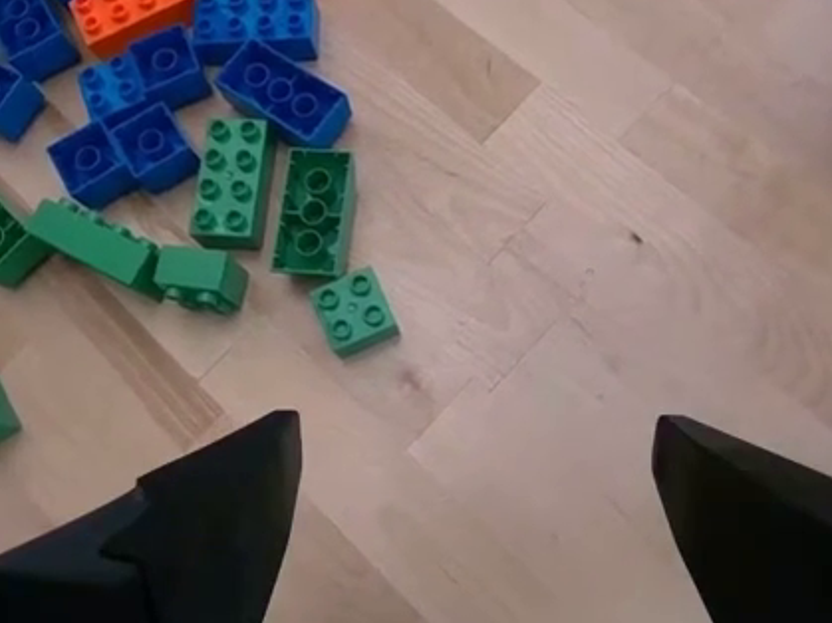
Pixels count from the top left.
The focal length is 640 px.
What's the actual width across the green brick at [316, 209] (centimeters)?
3.5 centimeters

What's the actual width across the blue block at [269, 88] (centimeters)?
3.1 centimeters

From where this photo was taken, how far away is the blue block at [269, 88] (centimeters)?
32.7 centimeters

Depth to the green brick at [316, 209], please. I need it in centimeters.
31.3 centimeters

